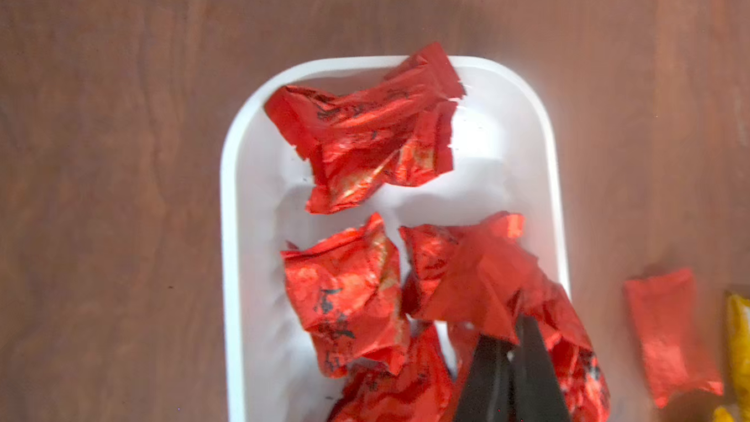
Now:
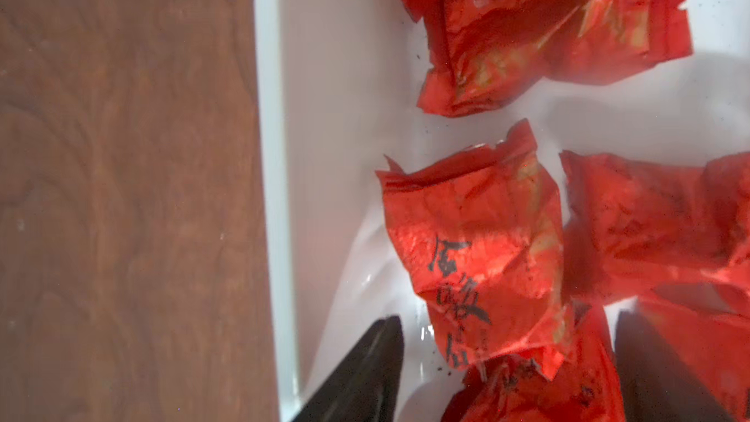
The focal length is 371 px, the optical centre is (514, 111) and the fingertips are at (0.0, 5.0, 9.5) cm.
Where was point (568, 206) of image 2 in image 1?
[404, 258]
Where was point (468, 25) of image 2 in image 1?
[337, 158]
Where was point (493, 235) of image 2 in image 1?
[356, 282]
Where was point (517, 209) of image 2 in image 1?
[372, 264]
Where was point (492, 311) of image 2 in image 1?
[355, 330]
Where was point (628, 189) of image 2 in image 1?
[435, 242]
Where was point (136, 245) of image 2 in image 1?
out of view
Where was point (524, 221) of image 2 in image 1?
[376, 271]
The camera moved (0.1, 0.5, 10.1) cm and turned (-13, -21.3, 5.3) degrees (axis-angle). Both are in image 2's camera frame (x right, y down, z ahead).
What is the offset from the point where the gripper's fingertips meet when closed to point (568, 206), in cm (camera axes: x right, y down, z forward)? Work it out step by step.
Match in image 1: (404, 258)
Lens distortion: small, but non-square pixels can throw off triangulation
Depth by eye: about 16.2 cm
Right of the camera: about 2.4 cm
Down from the camera: about 3.9 cm
From the fingertips = (right, down, depth) - fingertips = (2.4, 3.9, 16.2) - (0.0, 5.0, 9.5) = (2.4, -1.1, 6.7) cm
Between the fingers? no
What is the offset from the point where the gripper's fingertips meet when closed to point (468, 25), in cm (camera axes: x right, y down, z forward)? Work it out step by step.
Match in image 1: (337, 158)
Lens distortion: small, but non-square pixels can throw off triangulation
Depth by eye: about 13.1 cm
Right of the camera = (x - centre x) * depth / focal length = (468 - 514) * 13.1 / 371 = -1.6 cm
Down from the camera = (y - centre y) * depth / focal length = (25 - 111) * 13.1 / 371 = -3.0 cm
From the fingertips = (right, down, depth) - fingertips = (-1.6, -3.0, 13.1) - (0.0, 5.0, 9.5) = (-1.6, -8.0, 3.6) cm
Between the fingers? no
